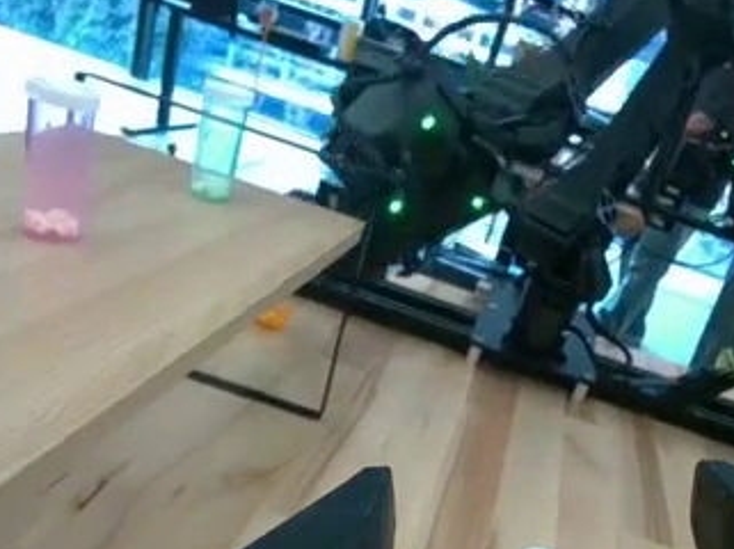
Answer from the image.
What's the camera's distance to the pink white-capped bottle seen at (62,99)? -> 276 mm or so.
